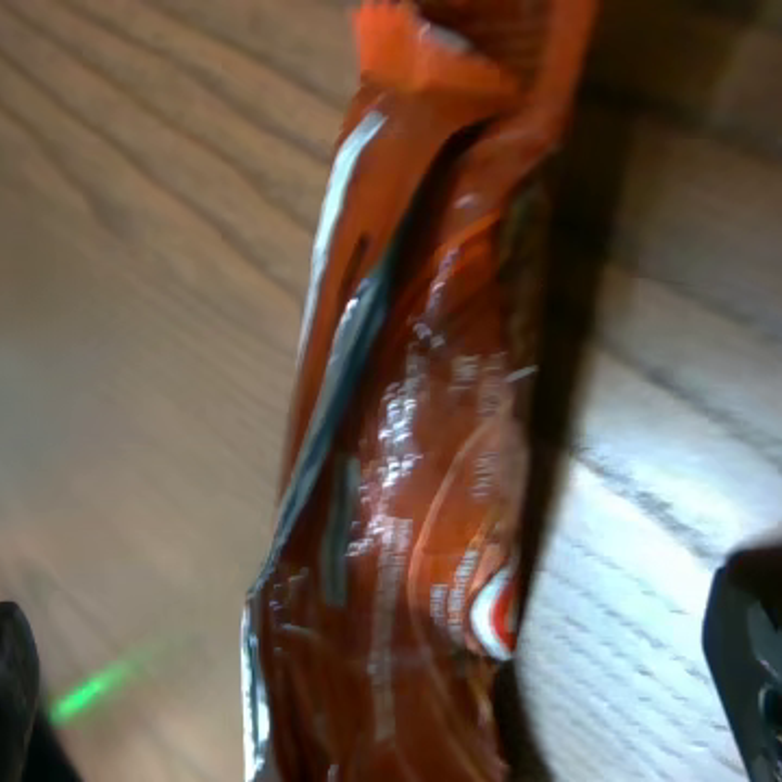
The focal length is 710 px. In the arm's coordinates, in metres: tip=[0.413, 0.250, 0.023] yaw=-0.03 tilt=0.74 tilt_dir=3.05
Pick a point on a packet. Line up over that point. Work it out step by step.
Packet: at (383, 607)
Going straight down, the gripper lands at: (414, 599)
Offset right in the picture ≈ -0.004 m
Offset up in the picture ≈ -0.002 m
Picture right, in the arm's axes = (cos(yaw), sin(yaw)) = (cos(-0.03), sin(-0.03)) = (1.000, -0.030)
Picture up, in the arm's axes = (-sin(yaw), cos(yaw)) = (0.030, 1.000)
Move = offset right × picture right + offset up × picture up = -0.004 × (1.000, -0.030) + (-0.002) × (0.030, 1.000) = (-0.004, -0.002) m
New position = tip + move = (0.413, 0.250) + (-0.004, -0.002) = (0.409, 0.248) m
Distance to move = √((-0.004)² + (-0.002)²) = 0.004 m
Lined up before the move (within 0.02 m)? 0.004 < 0.02, so yes
